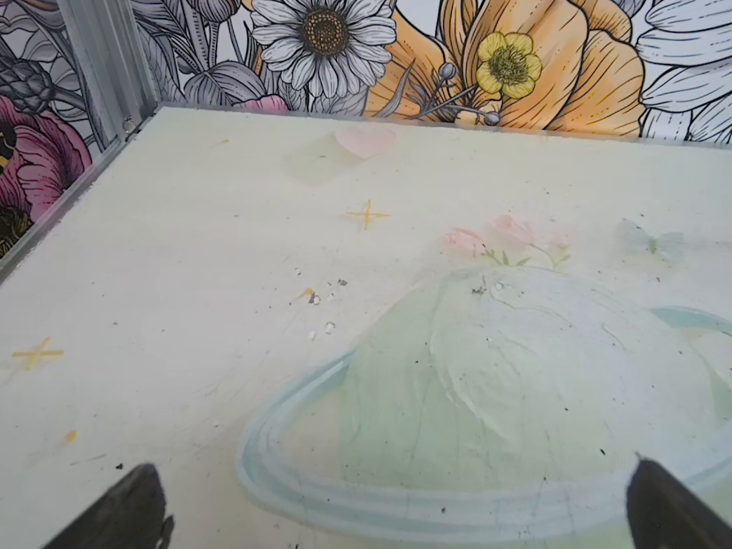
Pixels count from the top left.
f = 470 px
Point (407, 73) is 2.6 centimeters above the table.
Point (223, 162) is 0.0 centimeters above the table.
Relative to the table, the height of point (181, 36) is 4.4 centimeters.
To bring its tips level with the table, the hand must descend 10.7 centimeters.
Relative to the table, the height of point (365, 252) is 0.0 centimeters.
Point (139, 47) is 3.4 centimeters above the table.
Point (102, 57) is 3.5 centimeters above the table.
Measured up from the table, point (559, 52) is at 5.5 centimeters.
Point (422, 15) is 7.6 centimeters above the table.
